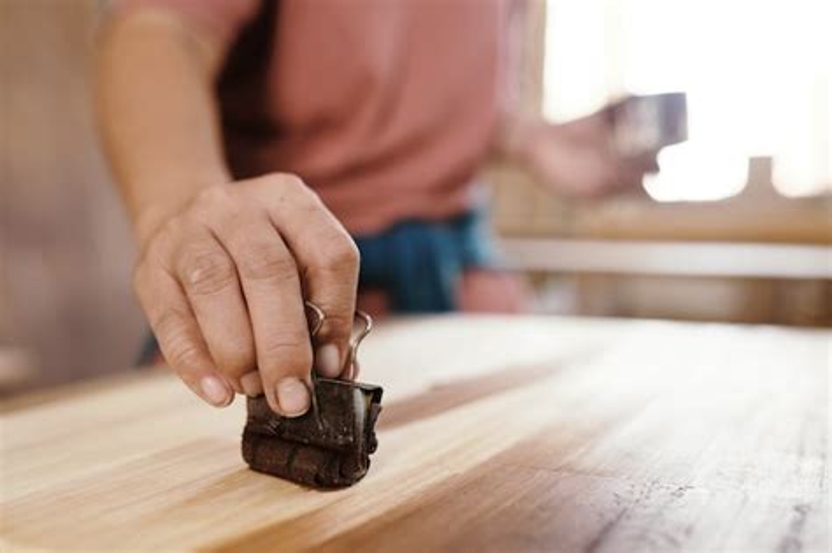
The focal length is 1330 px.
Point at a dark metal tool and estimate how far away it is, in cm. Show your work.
Location: (318, 429)
Endpoints: (276, 474), (371, 318)
Size in the image = sqrt((371 - 276)^2 + (474 - 318)^2) = 183 px
Physical size ≈ 6.5 cm
Distance = focal length * physical size / size in the image = 1330 * 6.5 / 183 = 47.2 cm
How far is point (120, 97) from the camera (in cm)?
67.4
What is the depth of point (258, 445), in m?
0.490
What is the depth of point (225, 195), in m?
0.503
